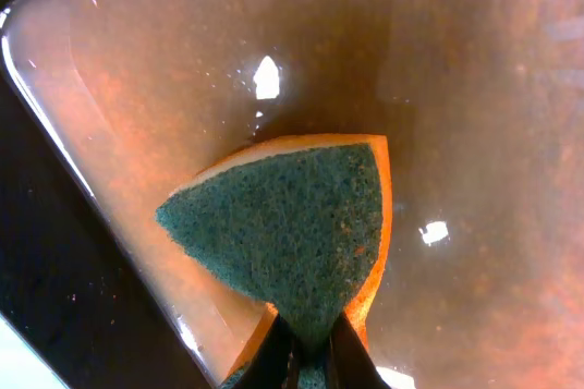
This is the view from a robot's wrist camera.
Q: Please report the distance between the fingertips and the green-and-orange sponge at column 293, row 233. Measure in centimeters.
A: approx 3.1 cm
